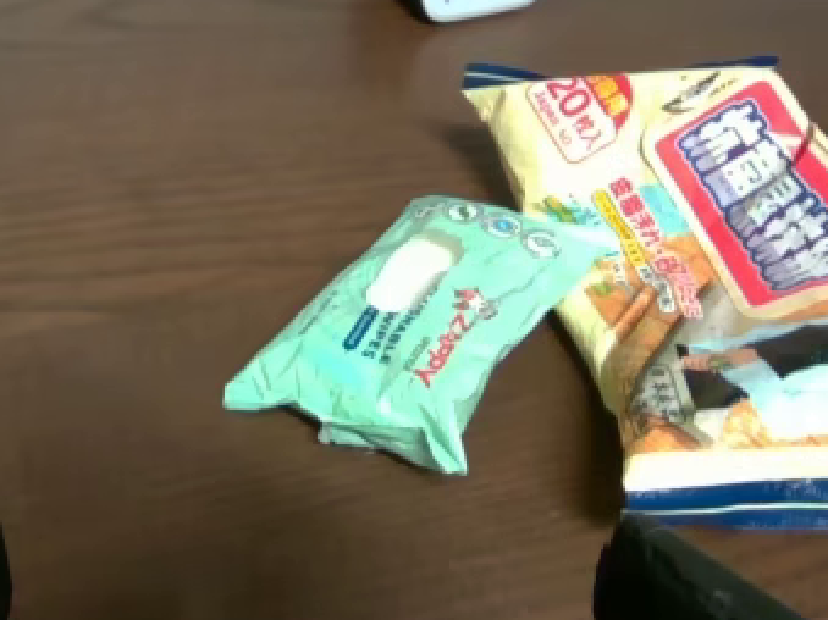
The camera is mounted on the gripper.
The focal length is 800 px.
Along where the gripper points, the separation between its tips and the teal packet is 140 millimetres.
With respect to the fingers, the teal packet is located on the right.
